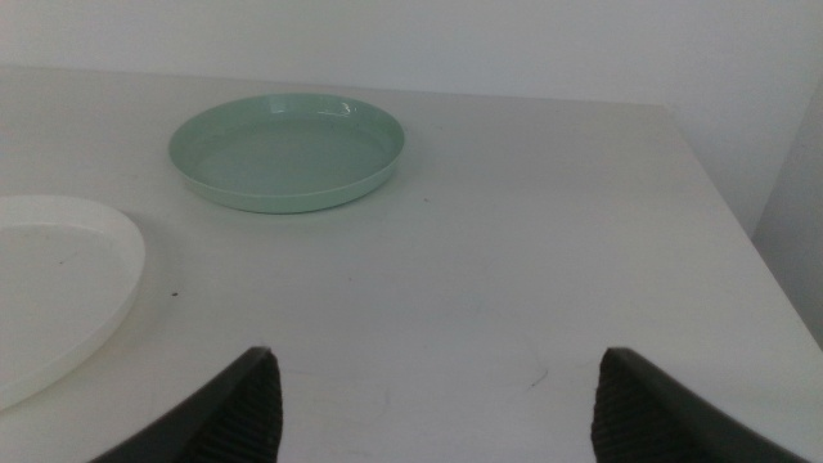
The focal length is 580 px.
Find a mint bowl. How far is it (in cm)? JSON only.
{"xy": [289, 152], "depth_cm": 48.8}
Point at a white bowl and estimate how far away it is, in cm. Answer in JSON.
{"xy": [53, 283], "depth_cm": 34.2}
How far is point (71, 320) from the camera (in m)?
0.319
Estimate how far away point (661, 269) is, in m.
0.379
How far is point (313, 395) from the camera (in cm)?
28.7
